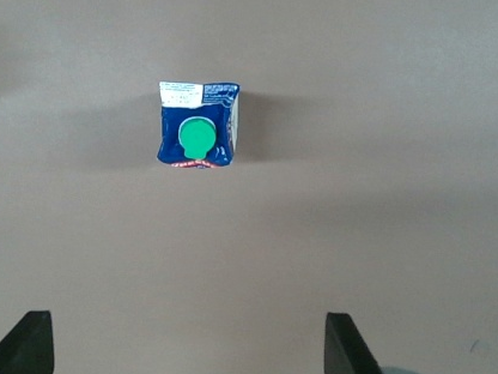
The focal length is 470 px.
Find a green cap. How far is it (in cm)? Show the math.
Position in the image: (196, 130)
Edge pixels: (197, 116), (197, 158)
Size in pixels = 158 - 116 = 42 px
True size ≈ 3.7 cm
Distance from the camera = focal length × true size / size in pixels = 470 × 3.7 / 42 = 41.4 cm
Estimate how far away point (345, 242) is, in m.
0.608
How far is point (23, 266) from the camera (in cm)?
61.8
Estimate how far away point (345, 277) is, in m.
0.615
